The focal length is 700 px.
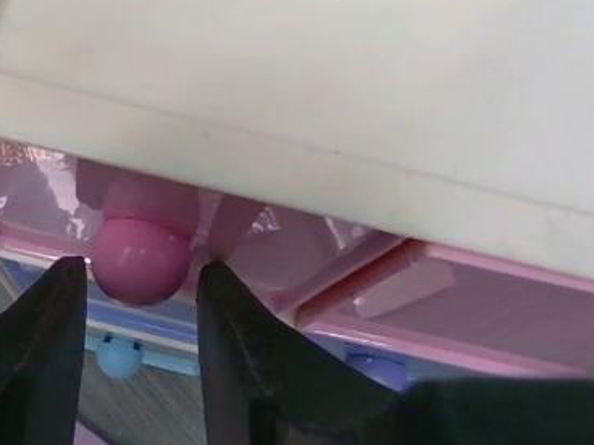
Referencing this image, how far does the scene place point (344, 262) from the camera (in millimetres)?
120

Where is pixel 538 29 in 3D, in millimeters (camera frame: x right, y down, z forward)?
(37, -31, 118)

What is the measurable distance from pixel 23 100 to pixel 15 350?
34 millimetres

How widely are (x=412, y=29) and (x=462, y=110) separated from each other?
1.5cm

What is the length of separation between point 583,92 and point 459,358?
71mm

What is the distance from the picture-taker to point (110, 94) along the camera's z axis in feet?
0.31

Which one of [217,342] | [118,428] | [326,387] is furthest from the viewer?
[118,428]

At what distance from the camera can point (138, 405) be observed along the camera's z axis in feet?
1.02

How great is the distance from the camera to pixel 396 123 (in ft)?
0.34

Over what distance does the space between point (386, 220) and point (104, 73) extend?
0.04m

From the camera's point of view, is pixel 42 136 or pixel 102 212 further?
pixel 102 212

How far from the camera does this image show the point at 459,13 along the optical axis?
0.375 ft

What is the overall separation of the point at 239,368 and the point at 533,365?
94mm

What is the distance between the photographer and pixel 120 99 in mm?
94

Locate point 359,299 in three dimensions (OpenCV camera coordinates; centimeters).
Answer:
(1.1, 1.4, 13.6)

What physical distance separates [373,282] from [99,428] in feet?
0.73

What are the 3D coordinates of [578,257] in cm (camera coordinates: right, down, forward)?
(3.8, 0.5, 10.6)

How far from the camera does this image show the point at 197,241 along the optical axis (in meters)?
0.13

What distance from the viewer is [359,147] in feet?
0.33

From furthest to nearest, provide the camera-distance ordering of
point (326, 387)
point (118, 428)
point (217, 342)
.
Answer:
point (118, 428) > point (217, 342) > point (326, 387)

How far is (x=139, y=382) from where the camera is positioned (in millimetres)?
313

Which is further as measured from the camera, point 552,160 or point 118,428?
point 118,428

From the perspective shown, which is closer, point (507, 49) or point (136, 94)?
point (136, 94)
